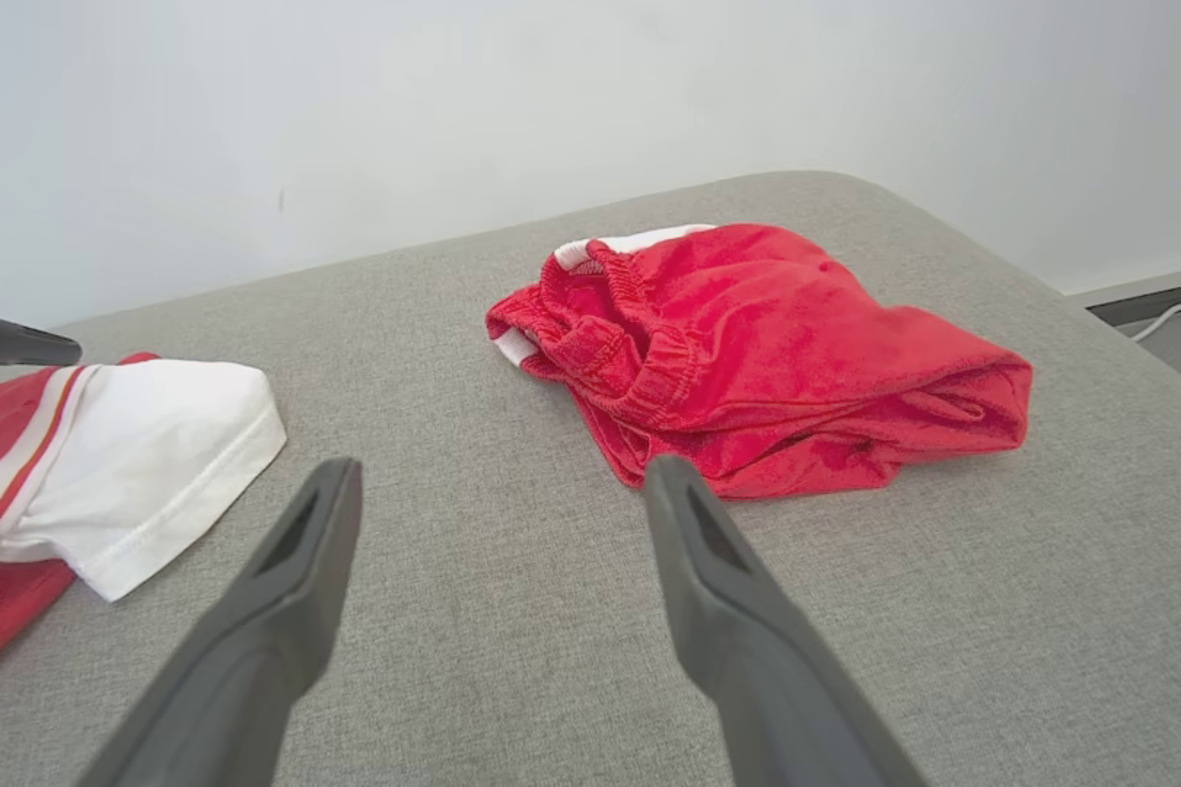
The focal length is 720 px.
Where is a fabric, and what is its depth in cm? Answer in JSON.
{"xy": [1140, 634], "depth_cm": 21.3}
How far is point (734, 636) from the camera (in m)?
0.08
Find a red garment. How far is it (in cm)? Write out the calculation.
Location: (732, 362)
Endpoints: (522, 368), (1009, 352)
Size in the image = sqrt((1009 - 522)^2 + (368 - 352)^2) = 487 px
Real size: about 18.3 cm
Depth = focal length * real size / size in the image = 720 * 18.3 / 487 = 27.1 cm
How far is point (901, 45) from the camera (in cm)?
62.4
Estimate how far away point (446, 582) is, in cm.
24.6
